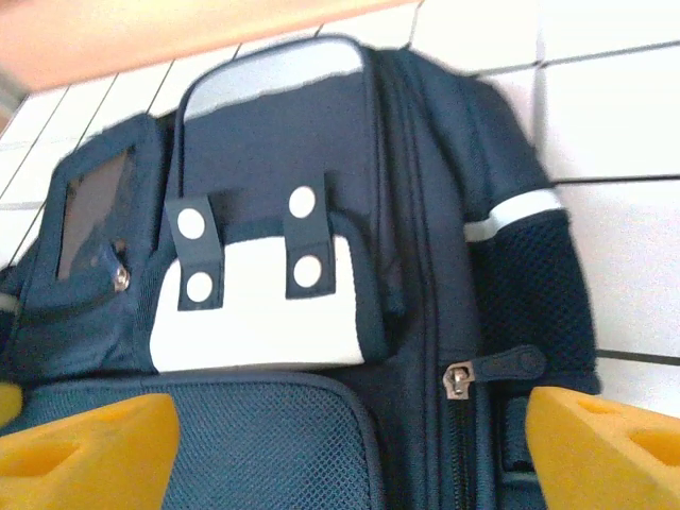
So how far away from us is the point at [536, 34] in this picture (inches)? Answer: 11.9 inches.
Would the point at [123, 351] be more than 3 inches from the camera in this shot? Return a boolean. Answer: True
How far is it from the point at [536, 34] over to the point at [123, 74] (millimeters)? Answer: 483 millimeters.
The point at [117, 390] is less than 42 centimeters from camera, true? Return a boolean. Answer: True
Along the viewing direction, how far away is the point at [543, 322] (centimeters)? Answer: 18.1 centimeters.
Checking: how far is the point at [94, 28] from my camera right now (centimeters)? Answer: 51.9 centimeters.
